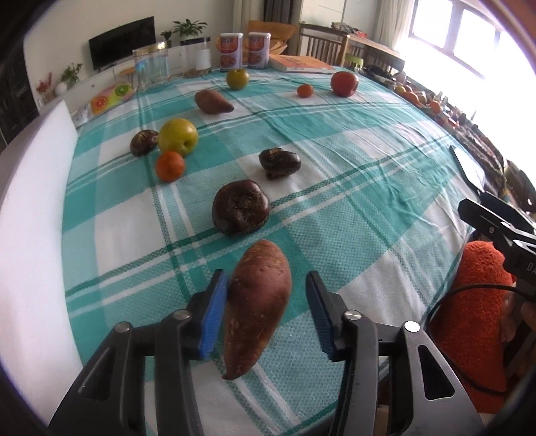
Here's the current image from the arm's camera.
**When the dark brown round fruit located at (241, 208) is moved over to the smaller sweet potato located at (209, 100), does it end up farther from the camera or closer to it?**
Farther

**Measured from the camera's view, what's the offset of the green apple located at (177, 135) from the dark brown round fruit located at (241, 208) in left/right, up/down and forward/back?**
Left by 3.1 inches, up by 3.3 inches, forward by 1.6 inches

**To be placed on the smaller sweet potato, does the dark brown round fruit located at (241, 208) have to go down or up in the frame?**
Up

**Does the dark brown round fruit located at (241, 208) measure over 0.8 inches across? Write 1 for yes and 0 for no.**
1

